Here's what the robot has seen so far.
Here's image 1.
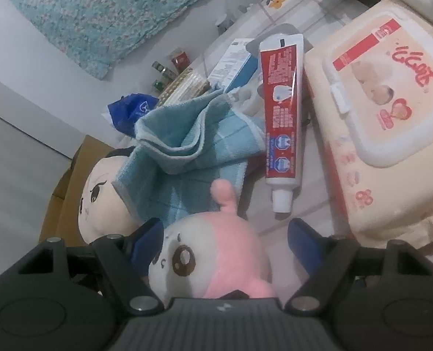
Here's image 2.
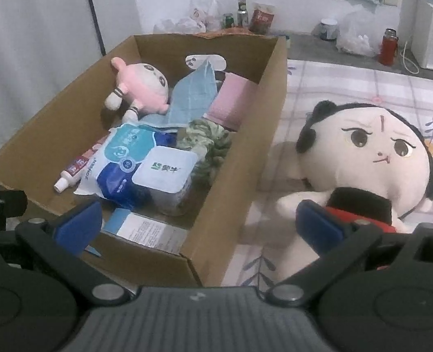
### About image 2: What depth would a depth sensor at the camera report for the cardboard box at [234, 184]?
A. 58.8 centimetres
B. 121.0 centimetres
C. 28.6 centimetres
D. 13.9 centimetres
C.

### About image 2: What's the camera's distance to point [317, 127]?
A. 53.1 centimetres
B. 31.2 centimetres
B.

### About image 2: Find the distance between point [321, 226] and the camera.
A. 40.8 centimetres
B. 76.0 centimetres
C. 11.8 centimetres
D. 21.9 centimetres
C.

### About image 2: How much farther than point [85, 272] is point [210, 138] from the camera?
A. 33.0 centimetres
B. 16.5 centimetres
A.

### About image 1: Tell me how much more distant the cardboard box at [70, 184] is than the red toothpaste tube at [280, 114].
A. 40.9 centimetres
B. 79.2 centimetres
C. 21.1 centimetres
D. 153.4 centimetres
C.

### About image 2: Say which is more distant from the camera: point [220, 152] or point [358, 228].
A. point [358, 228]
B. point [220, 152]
B.

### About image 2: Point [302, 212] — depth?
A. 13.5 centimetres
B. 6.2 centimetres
A.

